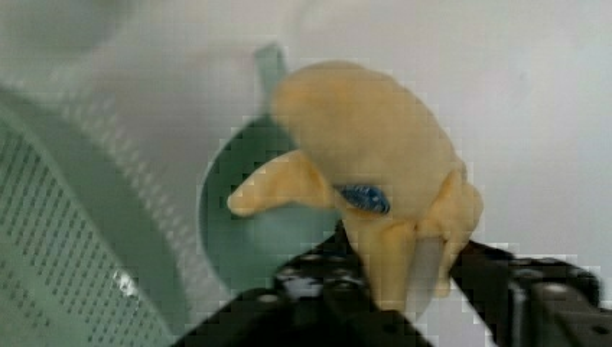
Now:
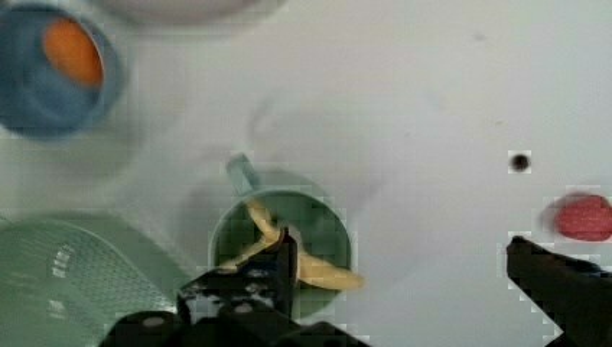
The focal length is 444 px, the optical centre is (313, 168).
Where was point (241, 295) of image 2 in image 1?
on the gripper
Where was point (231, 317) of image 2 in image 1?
on the gripper
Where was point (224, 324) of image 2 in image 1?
on the gripper
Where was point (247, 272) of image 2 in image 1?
on the gripper
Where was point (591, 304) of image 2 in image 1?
on the gripper
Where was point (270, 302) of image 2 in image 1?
on the gripper
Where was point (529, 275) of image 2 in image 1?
on the gripper
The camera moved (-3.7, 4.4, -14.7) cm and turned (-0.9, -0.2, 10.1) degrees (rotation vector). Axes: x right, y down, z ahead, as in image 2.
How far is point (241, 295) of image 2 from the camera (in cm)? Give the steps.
Match in image 1: it moves with the camera, so can't triangulate
Depth ≈ 10.9 cm
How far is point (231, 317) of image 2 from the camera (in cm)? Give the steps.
Match in image 1: it moves with the camera, so can't triangulate
Depth ≈ 9.6 cm
